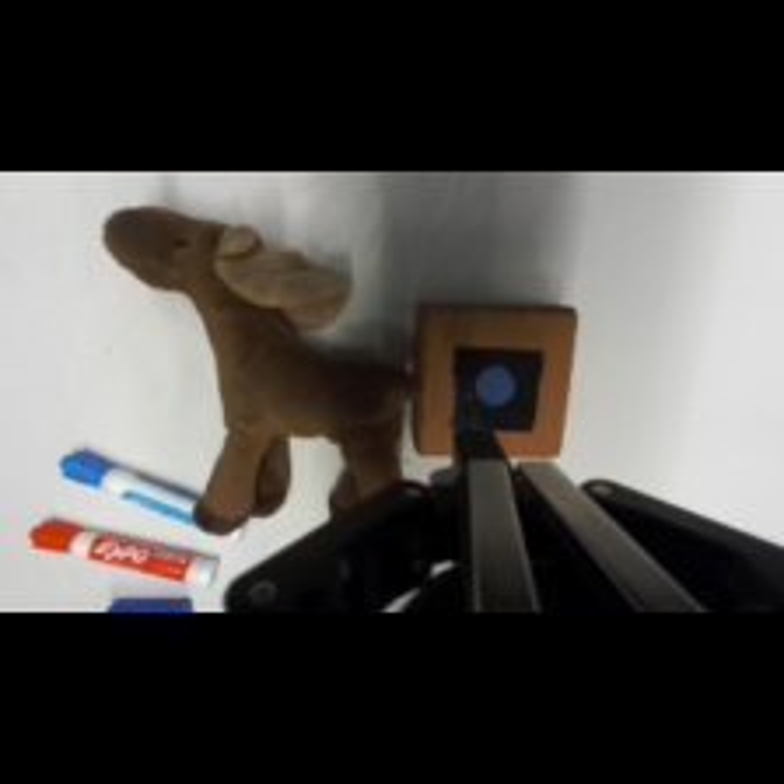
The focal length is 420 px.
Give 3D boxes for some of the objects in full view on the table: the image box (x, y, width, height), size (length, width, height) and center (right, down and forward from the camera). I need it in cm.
1. brown moose plush toy: [105, 210, 311, 326]; [18.3, 13.5, 7.0]; [-6.1, -1.2, 23.8] cm

